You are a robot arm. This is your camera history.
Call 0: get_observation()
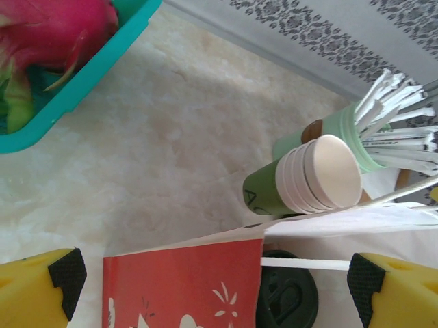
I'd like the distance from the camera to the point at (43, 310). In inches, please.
2.9 inches

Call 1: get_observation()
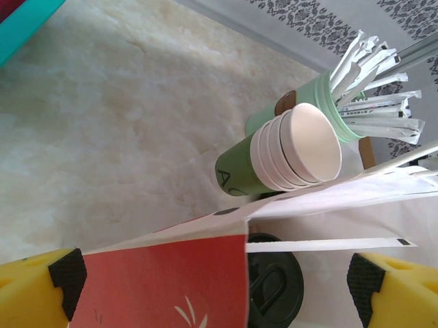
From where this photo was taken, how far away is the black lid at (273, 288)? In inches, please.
9.2 inches

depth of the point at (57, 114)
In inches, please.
11.3 inches

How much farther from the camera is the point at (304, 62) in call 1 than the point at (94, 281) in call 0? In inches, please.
15.1 inches

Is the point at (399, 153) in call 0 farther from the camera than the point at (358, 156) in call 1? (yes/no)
No

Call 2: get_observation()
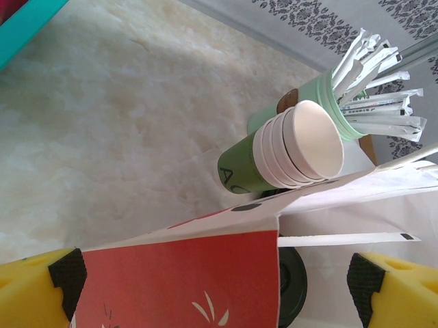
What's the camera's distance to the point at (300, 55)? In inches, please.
25.9 inches

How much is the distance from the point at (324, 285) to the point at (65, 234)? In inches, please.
10.1 inches

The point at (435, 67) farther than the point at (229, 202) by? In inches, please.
10.3 inches

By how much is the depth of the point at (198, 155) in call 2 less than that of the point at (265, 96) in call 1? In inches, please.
5.1 inches

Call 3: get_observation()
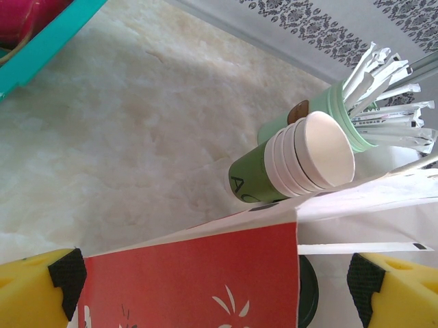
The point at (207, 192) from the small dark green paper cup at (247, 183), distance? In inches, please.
2.3 inches

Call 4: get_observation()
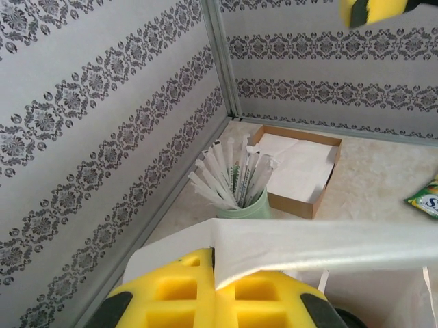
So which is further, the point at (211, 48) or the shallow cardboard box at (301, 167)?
The point at (211, 48)

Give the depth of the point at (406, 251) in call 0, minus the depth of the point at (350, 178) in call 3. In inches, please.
-2.6 inches

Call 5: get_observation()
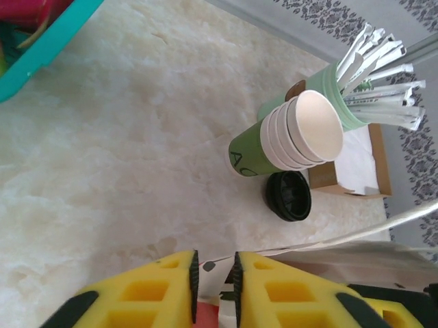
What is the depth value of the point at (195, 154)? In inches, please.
15.6 inches

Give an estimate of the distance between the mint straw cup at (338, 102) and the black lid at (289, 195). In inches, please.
6.8 inches

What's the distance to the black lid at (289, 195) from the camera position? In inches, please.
18.1 inches

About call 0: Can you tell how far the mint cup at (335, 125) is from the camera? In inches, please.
15.0 inches

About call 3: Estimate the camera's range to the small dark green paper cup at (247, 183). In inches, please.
13.6 inches

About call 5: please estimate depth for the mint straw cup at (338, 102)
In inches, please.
14.2 inches

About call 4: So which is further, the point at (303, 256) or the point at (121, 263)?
The point at (121, 263)

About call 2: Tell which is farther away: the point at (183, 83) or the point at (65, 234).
The point at (183, 83)

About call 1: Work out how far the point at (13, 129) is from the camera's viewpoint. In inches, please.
10.2 inches

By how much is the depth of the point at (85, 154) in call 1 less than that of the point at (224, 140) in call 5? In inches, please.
5.5 inches

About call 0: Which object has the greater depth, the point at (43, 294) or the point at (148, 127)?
The point at (148, 127)

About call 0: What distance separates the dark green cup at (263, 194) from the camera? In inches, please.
14.2 inches

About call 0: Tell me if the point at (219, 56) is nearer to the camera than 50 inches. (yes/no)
Yes

